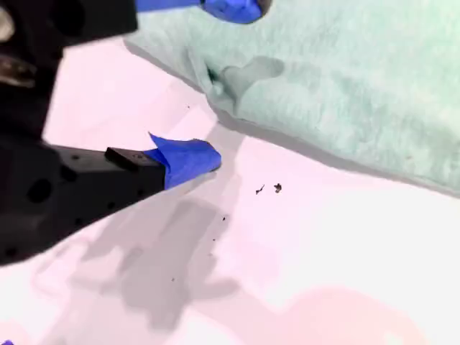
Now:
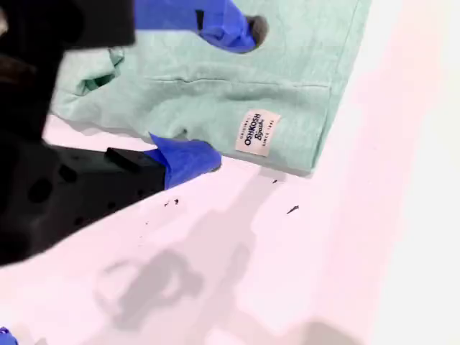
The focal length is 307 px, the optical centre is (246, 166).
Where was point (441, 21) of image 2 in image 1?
out of view
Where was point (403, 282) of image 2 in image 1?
out of view
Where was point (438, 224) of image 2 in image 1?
out of view
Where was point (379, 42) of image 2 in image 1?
out of view
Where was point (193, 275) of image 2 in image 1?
out of view
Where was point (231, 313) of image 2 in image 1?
out of view
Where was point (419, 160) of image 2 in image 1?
out of view
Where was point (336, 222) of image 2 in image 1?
out of view
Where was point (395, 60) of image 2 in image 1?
out of view
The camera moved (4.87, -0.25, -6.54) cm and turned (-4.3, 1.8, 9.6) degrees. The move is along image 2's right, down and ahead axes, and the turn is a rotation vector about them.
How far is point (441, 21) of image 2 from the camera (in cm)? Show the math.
Match in image 1: out of view, so can't triangulate
Depth by eye ≈ 13.8 cm
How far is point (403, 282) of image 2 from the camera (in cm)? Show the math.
Match in image 1: out of view, so can't triangulate
Depth by eye ≈ 12.3 cm
